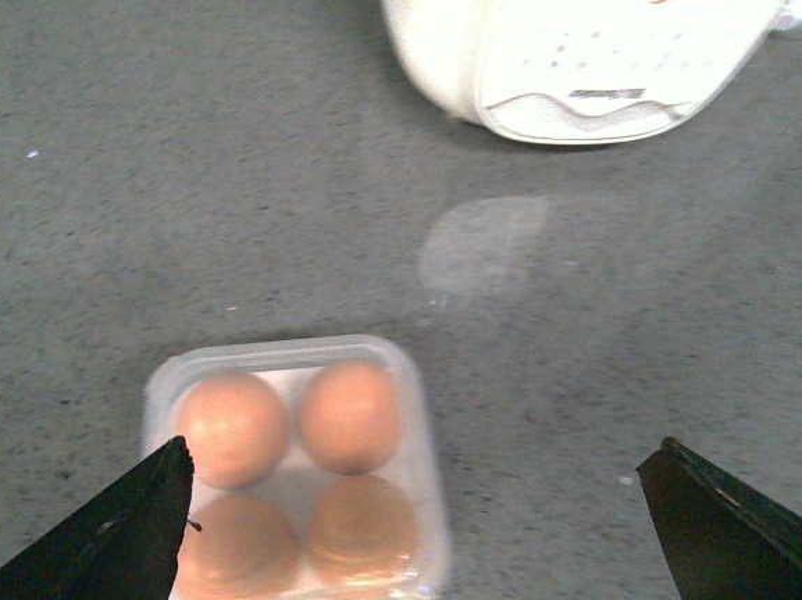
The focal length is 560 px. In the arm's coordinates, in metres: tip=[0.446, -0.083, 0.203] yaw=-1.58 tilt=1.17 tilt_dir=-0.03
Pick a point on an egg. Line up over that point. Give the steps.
Egg: at (234, 415)
Going straight down, the gripper lands at: (374, 586)
Error right in the picture ≈ -0.050 m
Error up in the picture ≈ 0.051 m
Picture right, in the arm's axes = (cos(yaw), sin(yaw)) = (cos(-1.58), sin(-1.58)) = (-0.009, -1.000)
Picture up, in the arm's axes = (-sin(yaw), cos(yaw)) = (1.000, -0.009)
Move = error right × picture right + error up × picture up = -0.050 × (-0.009, -1.000) + 0.051 × (1.000, -0.009) = (0.051, 0.050) m
New position = tip + move = (0.446, -0.083) + (0.051, 0.050) = (0.497, -0.033) m
Distance to move = √(0.051² + 0.050²) = 0.071 m
Lined up to begin with (within 0.02 m)? 0.071 ≥ 0.02, so no
